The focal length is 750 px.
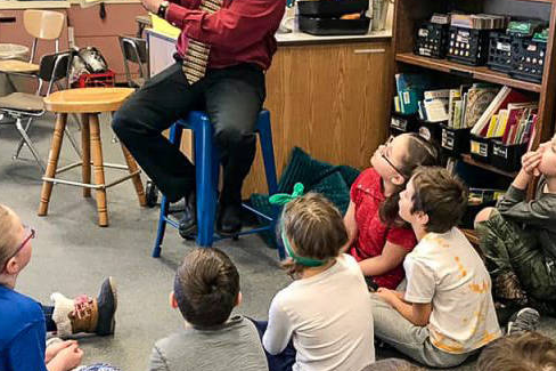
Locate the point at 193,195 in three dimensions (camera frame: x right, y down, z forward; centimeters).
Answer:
(-36, 4, 318)

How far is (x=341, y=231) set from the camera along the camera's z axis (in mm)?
2055

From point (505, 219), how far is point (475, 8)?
51.3 inches

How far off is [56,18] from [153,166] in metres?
2.37

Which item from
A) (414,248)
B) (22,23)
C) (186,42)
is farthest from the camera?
(22,23)

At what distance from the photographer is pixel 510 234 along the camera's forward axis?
111 inches

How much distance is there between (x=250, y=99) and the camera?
9.67 feet

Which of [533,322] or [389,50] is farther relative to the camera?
[389,50]

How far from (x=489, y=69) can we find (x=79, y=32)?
3583mm

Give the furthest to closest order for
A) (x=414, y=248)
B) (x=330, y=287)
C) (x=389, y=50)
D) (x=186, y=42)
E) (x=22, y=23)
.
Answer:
(x=22, y=23)
(x=389, y=50)
(x=186, y=42)
(x=414, y=248)
(x=330, y=287)

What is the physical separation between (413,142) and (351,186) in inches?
22.5

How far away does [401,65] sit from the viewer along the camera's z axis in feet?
12.3

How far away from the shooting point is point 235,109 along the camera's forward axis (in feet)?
9.44

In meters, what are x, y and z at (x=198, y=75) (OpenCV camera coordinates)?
(-0.32, -0.44, 2.97)

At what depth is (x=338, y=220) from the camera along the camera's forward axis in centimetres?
207

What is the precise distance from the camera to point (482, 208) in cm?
340

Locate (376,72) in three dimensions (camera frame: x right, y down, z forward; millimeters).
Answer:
(489, -561, 3731)

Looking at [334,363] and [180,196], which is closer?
[334,363]

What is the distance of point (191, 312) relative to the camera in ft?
5.64

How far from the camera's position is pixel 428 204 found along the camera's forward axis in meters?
2.35

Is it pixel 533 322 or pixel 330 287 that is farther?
pixel 533 322

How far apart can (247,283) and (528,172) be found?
1.14 m

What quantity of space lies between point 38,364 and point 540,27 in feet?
7.89
